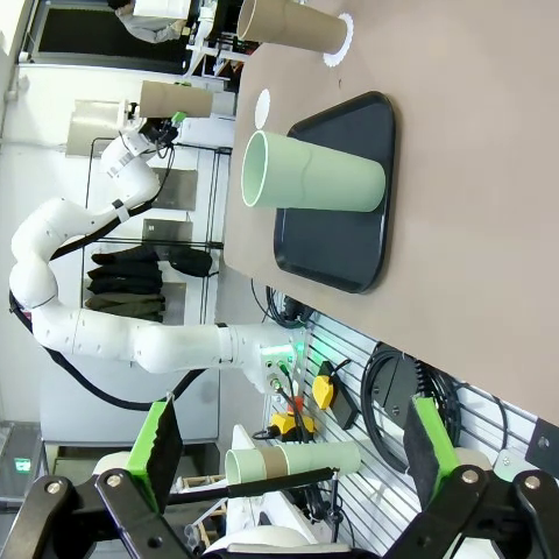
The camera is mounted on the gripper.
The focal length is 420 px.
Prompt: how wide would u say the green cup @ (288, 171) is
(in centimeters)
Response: about 7.3 cm

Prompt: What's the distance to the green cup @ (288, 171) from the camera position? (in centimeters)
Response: about 43.3 cm

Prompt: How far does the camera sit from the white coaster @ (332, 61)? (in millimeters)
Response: about 616 mm

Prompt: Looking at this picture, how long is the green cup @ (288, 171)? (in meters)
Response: about 0.173 m

